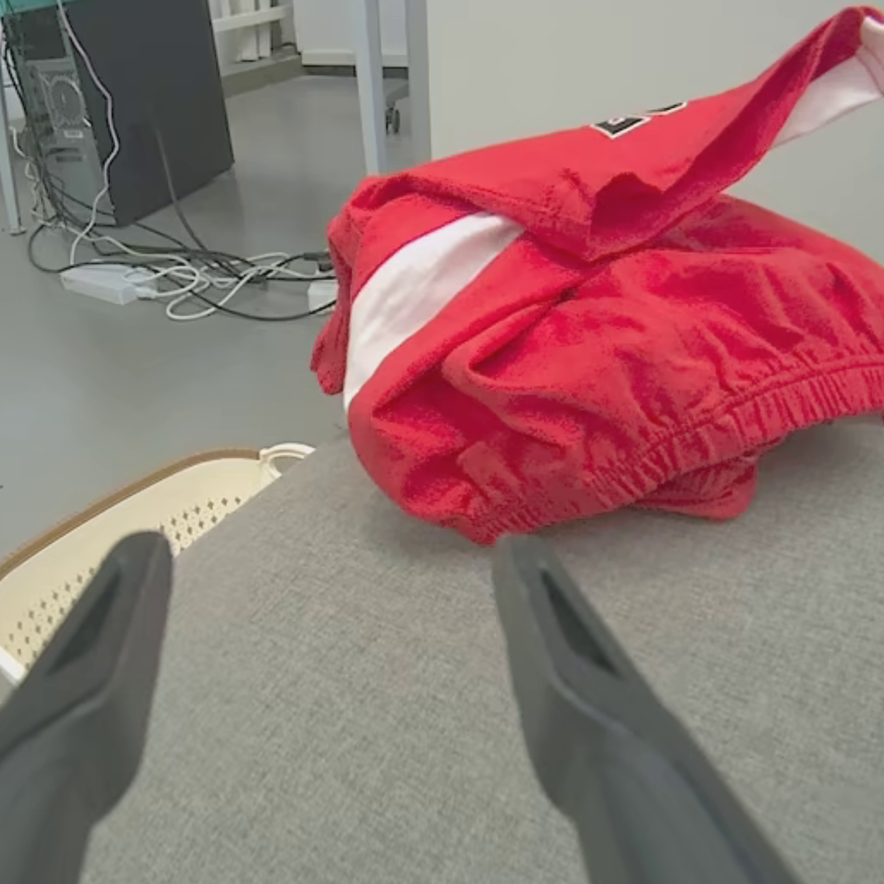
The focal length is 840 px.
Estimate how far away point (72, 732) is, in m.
0.074
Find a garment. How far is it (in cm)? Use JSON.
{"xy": [632, 354], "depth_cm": 24.1}
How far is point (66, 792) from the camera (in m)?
0.071
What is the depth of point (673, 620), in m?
0.247
